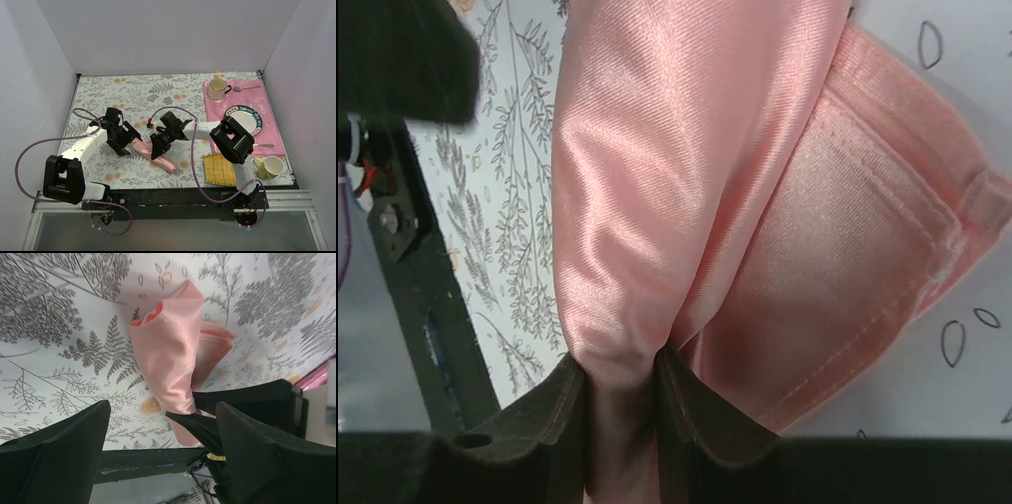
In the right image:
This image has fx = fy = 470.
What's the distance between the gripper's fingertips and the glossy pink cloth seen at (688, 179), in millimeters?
64

